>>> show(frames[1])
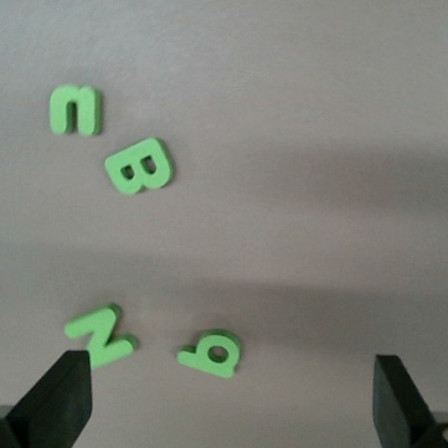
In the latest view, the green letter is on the left.
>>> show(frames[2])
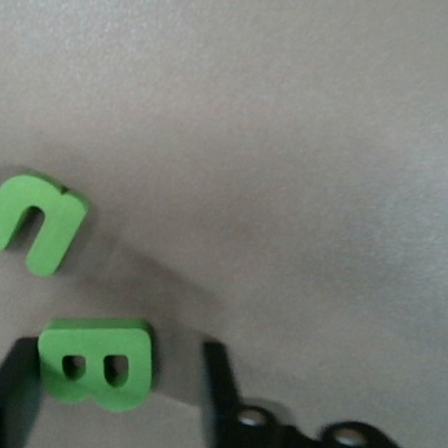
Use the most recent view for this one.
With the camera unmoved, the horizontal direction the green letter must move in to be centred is right.
